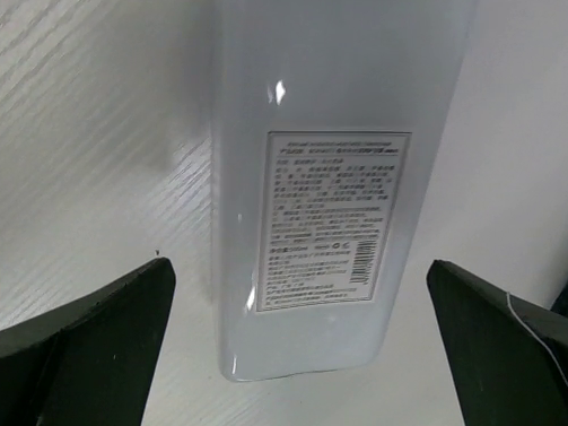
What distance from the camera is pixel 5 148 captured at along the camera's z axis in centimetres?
15.8

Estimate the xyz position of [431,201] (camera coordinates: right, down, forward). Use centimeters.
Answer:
(7.3, -0.6, 21.2)

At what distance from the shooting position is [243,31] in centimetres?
11.6

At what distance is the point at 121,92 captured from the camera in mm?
156

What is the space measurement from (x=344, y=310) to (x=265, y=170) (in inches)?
2.82

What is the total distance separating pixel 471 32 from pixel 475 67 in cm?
1.5

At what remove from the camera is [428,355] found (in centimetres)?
27.7

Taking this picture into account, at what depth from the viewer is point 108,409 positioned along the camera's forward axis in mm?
103

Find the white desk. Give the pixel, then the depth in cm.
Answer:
(60, 75), 14.9 cm

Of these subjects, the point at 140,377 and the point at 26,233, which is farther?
the point at 26,233

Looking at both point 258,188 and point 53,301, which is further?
point 53,301

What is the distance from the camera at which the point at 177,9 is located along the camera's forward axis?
14.6cm

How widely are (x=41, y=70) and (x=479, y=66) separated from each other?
0.165 meters

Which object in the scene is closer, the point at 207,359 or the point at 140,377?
the point at 140,377

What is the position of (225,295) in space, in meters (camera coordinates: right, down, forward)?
(-0.021, 0.030, 0.162)

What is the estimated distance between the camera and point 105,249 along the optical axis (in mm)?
188

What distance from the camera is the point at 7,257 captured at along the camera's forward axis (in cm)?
18.1
